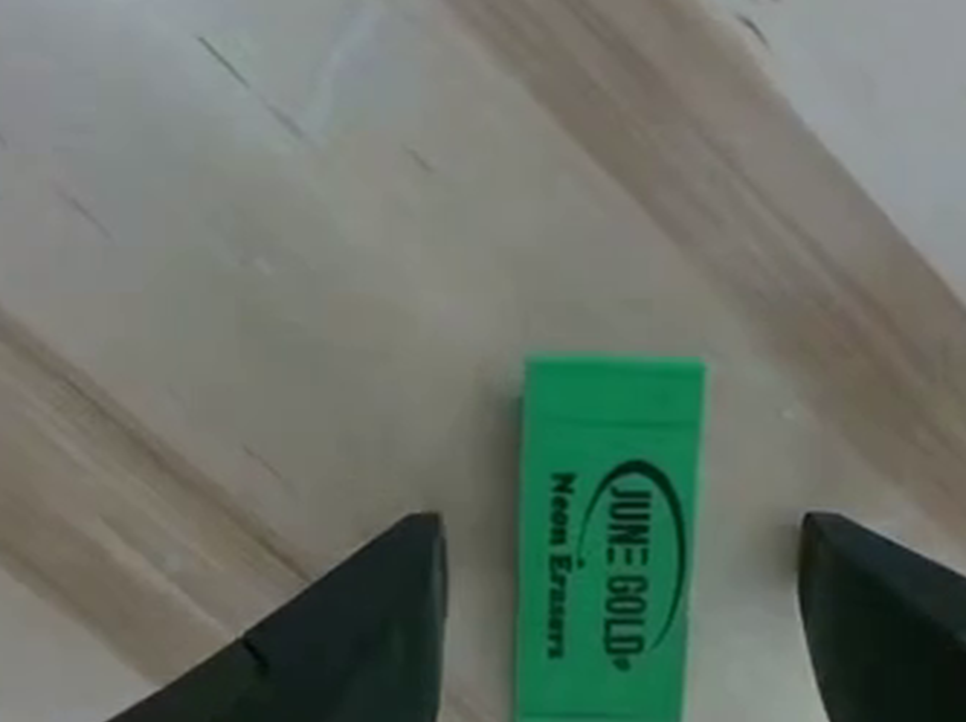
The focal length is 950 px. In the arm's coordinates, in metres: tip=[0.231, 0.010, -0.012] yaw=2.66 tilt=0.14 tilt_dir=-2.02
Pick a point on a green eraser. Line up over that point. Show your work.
Green eraser: pixel (610, 543)
Spot straight below the gripper: (649, 552)
Gap right in the picture ≈ -0.005 m
Gap up in the picture ≈ 0.003 m
Picture right, in the arm's axes = (cos(yaw), sin(yaw)) = (cos(2.66), sin(2.66)) = (-0.886, 0.463)
Picture up, in the arm's axes = (-sin(yaw), cos(yaw)) = (-0.463, -0.886)
Move = gap right × picture right + gap up × picture up = -0.005 × (-0.886, 0.463) + 0.003 × (-0.463, -0.886) = (0.003, -0.005) m
New position = tip + move = (0.231, 0.010) + (0.003, -0.005) = (0.234, 0.005) m
Distance to move = √(0.003² + (-0.005)²) = 0.006 m
Lined up before moving (within 0.02 m)? 0.006 < 0.02, so yes
